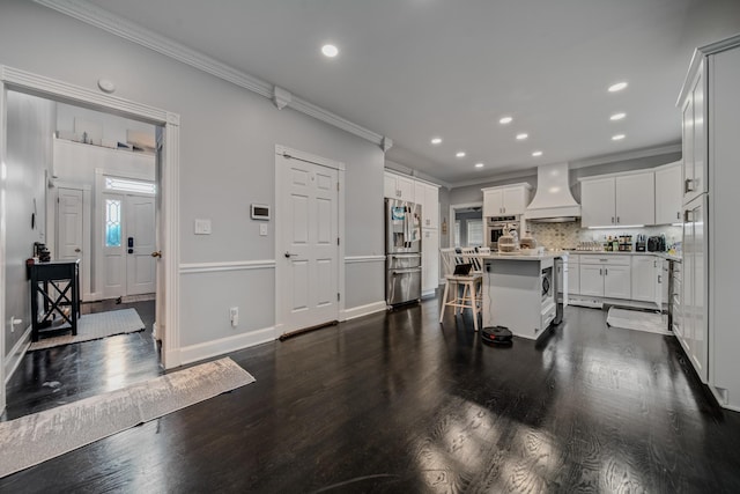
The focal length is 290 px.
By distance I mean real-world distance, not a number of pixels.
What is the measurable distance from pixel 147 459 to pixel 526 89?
4.38 meters

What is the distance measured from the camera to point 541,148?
16.8 feet

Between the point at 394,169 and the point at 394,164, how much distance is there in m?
0.10

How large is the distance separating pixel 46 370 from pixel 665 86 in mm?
6582

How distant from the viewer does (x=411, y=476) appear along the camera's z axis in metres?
1.31

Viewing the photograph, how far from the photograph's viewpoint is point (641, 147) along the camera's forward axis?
5.07 m

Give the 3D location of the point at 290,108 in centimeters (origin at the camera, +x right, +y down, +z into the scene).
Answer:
(-93, -163, 340)

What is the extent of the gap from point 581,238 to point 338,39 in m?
5.93

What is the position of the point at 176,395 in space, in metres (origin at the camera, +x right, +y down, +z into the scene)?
(-1.36, 1.04, 2.04)

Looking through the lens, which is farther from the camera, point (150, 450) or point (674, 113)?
point (674, 113)

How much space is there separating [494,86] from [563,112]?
4.29ft

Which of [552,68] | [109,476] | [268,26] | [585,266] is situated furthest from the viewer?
[585,266]

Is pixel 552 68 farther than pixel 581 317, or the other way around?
pixel 581 317

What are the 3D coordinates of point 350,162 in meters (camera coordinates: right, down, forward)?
(-0.28, -1.22, 4.18)

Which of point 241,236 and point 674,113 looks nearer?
point 241,236

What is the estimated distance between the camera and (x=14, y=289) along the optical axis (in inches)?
106

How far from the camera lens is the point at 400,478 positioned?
50.9 inches

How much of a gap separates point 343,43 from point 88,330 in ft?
14.5

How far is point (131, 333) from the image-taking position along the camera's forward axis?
11.3 ft

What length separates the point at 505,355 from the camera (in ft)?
9.00

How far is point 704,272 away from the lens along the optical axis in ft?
6.41

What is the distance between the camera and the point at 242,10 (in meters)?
2.14

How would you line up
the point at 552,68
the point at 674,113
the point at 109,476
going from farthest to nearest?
the point at 674,113 > the point at 552,68 > the point at 109,476
